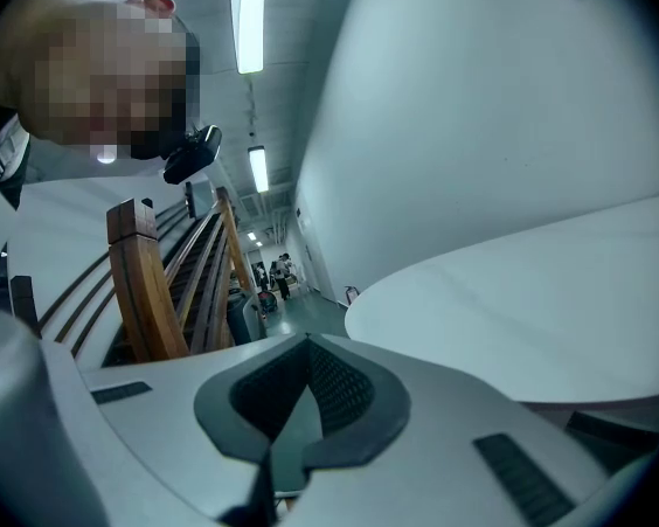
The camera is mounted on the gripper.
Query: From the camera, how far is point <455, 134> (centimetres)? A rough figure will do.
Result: 48 centimetres
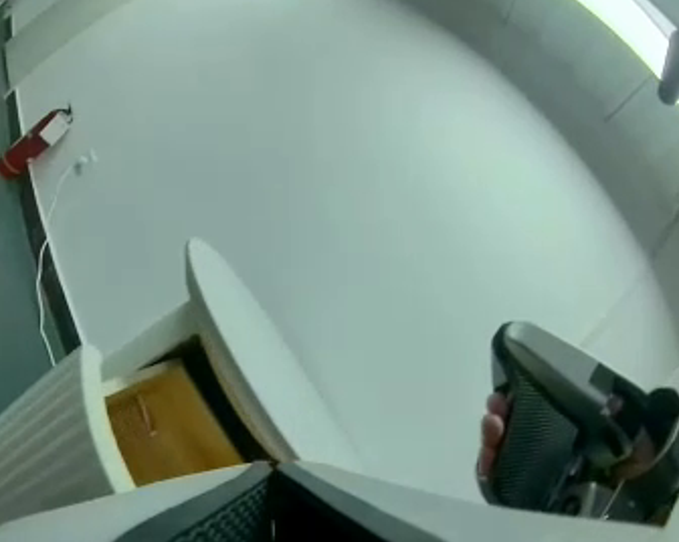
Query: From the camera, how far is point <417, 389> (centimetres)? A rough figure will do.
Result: 89 centimetres
